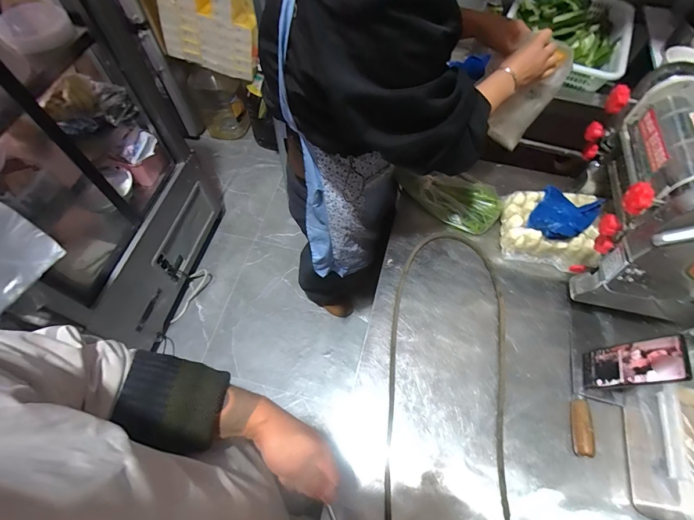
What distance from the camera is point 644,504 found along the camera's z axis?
1.828 ft

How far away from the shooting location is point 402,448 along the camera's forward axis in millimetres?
615

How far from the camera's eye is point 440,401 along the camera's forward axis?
0.650 metres

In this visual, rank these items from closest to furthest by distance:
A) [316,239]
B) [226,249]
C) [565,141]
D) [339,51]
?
[339,51], [316,239], [565,141], [226,249]

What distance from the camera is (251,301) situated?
5.093 feet

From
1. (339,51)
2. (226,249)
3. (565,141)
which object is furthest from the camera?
(226,249)

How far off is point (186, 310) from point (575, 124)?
1.594m

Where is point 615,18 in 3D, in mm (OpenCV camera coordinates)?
(821, -737, 1061)

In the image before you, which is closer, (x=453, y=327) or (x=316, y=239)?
(x=453, y=327)

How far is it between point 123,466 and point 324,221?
2.106 feet

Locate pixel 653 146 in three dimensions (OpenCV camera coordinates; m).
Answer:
(0.478, -0.177, 0.542)

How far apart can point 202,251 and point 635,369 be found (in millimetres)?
1538

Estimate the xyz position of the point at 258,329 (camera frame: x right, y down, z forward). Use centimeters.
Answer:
(-38.1, 29.7, 148.8)

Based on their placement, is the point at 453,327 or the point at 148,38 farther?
the point at 148,38

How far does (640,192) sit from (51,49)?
1.364m

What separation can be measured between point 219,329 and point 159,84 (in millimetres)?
1294

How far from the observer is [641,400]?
1.994ft

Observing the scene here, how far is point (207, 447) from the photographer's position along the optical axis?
417 millimetres

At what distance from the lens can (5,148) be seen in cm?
102.2

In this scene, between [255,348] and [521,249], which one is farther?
[255,348]

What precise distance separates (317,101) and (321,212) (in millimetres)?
320

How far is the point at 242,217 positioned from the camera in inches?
70.35

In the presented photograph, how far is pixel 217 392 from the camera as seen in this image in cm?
41.9
